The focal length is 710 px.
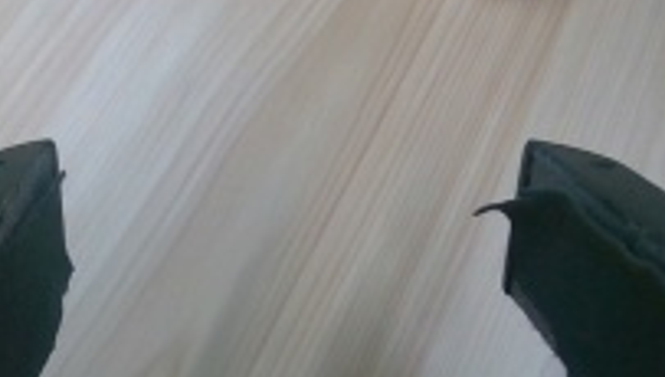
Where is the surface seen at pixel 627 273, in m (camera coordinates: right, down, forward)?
(0.032, 0.009, 0.082)

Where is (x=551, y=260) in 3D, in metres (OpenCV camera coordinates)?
(0.028, 0.009, 0.097)

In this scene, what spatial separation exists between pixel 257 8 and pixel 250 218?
0.055 m

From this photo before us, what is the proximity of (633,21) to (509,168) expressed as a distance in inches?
2.07

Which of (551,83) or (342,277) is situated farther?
(551,83)

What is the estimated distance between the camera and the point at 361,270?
14.3 centimetres

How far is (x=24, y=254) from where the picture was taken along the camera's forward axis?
8.2 centimetres

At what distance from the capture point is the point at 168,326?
134mm

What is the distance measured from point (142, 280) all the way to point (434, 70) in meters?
0.080

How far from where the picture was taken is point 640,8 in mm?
179

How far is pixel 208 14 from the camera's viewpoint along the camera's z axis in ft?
0.551

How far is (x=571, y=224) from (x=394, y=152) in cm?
6.6

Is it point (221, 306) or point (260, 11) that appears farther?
point (260, 11)

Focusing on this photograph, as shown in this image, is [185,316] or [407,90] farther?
[407,90]

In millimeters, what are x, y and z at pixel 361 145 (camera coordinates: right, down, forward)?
(6, -9, 155)

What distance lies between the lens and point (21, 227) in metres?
0.081

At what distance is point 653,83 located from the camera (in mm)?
170

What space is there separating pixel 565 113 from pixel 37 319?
0.122 metres

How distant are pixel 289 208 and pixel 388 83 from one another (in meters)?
0.038

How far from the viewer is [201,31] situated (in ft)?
0.543

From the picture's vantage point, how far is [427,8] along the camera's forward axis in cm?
17.4
